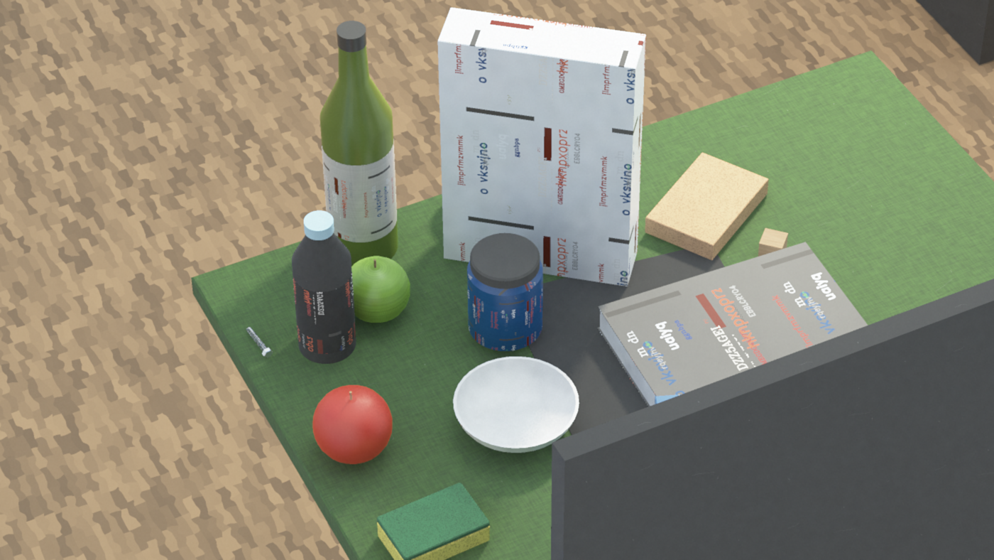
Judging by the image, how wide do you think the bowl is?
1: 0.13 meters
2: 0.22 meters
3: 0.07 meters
1
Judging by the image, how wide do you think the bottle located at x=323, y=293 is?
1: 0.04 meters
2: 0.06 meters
2
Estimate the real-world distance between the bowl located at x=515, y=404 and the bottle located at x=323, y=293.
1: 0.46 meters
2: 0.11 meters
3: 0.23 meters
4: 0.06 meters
3
